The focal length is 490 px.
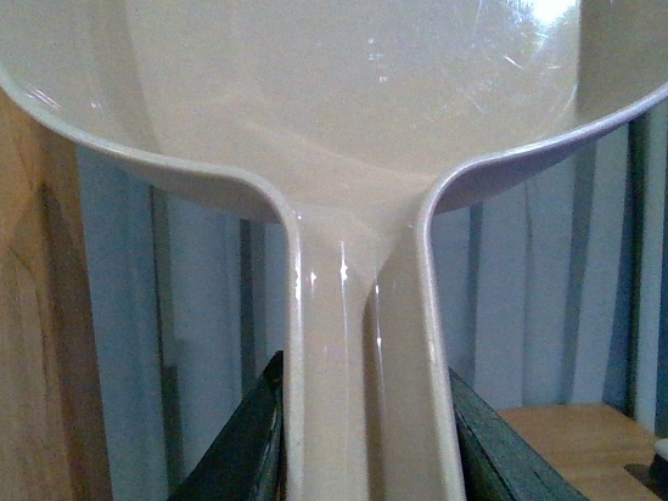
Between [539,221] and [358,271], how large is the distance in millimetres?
779

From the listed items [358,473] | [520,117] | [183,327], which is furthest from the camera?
[183,327]

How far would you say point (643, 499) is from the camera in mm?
618

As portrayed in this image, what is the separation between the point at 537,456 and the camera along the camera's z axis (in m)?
0.072

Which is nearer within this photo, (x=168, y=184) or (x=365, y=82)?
(x=168, y=184)

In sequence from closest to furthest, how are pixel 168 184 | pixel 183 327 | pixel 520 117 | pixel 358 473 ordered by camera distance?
pixel 358 473
pixel 168 184
pixel 520 117
pixel 183 327

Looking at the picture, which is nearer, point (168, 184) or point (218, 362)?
point (168, 184)

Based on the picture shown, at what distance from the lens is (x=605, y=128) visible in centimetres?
10.1

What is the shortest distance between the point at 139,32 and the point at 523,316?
0.781 meters

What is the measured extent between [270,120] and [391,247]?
0.095 m

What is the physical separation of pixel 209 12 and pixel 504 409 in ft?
2.722

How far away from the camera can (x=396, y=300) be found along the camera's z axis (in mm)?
95

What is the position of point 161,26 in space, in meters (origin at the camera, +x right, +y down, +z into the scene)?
(-0.067, -0.087, 0.187)

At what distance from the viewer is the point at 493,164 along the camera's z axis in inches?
3.73

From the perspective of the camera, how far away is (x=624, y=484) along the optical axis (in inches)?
25.59

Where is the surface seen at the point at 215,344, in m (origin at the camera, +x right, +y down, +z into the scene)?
(-0.180, 0.144, 0.729)

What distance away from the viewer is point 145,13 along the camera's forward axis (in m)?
0.188

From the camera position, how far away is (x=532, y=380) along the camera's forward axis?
0.854m

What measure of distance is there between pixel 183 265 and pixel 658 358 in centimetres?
80.8

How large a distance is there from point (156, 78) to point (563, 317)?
825mm

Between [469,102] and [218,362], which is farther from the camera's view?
[218,362]

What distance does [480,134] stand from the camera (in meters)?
0.174

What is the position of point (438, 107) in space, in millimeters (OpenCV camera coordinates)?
(38, -51, 178)
